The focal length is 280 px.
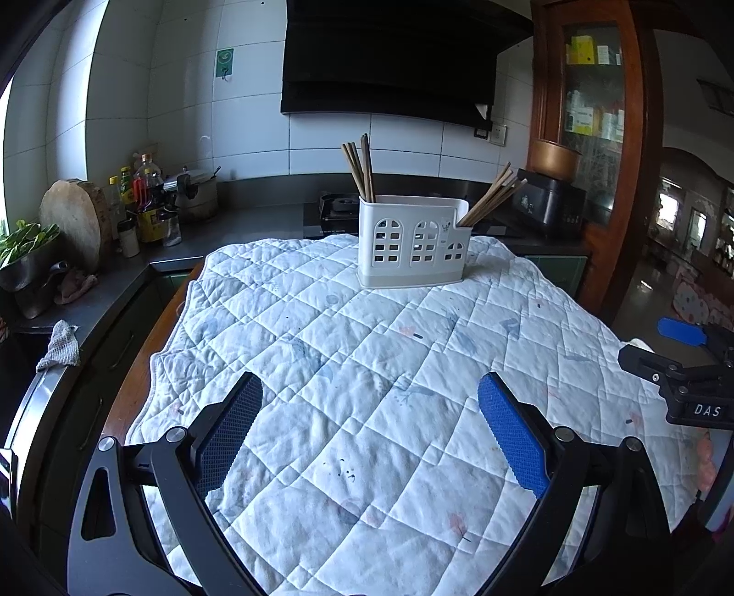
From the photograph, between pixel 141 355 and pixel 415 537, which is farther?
pixel 141 355

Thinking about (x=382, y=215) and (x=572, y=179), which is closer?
(x=382, y=215)

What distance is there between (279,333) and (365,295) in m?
0.16

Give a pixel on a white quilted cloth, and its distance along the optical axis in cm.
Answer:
[367, 366], 31.4 cm

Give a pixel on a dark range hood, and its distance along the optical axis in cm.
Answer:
[393,60], 79.9 cm

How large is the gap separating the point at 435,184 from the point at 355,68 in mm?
616

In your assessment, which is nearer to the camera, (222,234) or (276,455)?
(276,455)

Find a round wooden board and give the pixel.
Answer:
(74, 219)

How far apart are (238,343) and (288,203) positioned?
2.889 ft

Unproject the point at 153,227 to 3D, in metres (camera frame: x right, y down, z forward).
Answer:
(-0.647, -0.206, 0.645)

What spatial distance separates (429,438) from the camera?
0.23 meters

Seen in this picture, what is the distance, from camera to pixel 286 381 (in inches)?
11.29

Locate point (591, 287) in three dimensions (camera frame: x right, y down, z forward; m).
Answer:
(0.954, -0.039, 0.945)

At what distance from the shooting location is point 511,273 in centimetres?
55.9

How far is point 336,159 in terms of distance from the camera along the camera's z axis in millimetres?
1061

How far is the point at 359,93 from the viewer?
88.0 centimetres

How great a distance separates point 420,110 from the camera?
950 mm

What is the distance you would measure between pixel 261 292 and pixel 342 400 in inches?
9.94

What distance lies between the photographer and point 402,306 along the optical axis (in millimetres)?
425

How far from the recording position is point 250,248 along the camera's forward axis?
595 mm
